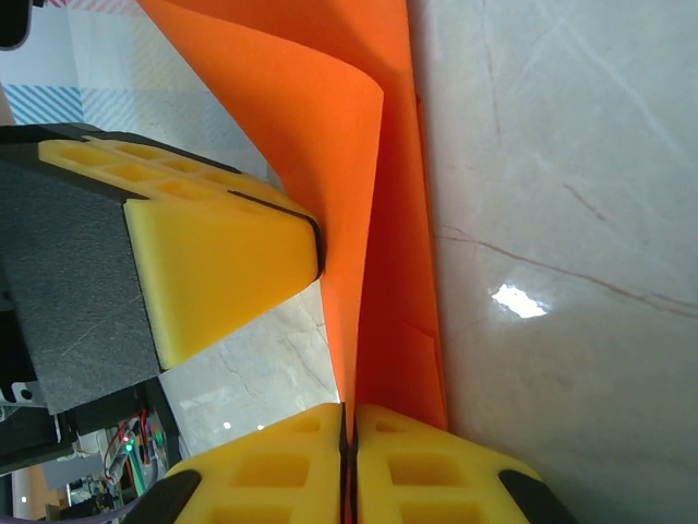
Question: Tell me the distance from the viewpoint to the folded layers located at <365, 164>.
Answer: approx. 7.5 cm

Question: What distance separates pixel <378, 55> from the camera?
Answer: approx. 7.3 cm

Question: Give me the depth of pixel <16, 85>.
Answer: approx. 49.3 cm

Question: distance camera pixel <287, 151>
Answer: approx. 10.1 cm

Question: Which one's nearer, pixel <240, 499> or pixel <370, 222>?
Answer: pixel <240, 499>

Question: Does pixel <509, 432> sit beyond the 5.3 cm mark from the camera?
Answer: yes

